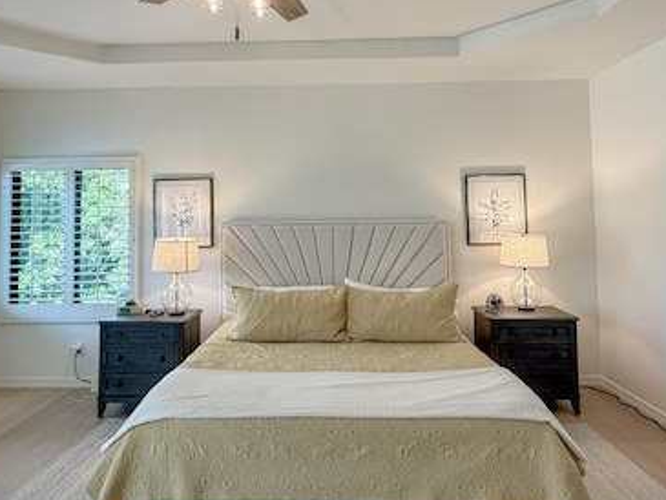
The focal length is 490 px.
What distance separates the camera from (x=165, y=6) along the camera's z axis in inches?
117

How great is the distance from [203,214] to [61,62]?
1626mm

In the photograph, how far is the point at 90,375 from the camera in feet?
14.6

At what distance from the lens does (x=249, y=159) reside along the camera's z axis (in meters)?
4.32

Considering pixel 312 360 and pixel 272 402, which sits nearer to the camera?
pixel 272 402

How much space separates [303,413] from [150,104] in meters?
3.28

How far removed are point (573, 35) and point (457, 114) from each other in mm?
1194

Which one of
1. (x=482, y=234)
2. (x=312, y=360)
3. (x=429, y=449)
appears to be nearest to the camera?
(x=429, y=449)

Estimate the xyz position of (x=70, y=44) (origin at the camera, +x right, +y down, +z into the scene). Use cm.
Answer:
(-198, -156, 354)

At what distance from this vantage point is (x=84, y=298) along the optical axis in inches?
173

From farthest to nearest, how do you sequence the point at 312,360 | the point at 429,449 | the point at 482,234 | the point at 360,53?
the point at 482,234, the point at 360,53, the point at 312,360, the point at 429,449

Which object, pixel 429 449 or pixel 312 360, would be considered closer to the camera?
pixel 429 449

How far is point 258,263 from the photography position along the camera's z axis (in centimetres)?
428

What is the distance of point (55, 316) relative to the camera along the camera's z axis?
4.39 metres

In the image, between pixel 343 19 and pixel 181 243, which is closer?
pixel 343 19

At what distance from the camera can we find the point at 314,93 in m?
4.28

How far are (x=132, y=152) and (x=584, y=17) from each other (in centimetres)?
370

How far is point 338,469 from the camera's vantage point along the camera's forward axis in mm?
2176

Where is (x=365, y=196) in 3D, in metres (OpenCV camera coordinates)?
(0.28, -0.50, 4.32)

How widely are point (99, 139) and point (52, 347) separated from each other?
1886mm

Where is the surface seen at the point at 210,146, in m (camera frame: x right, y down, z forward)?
(-1.10, -0.94, 4.33)

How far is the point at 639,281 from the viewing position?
3.89m

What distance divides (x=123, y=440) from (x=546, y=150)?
12.7ft
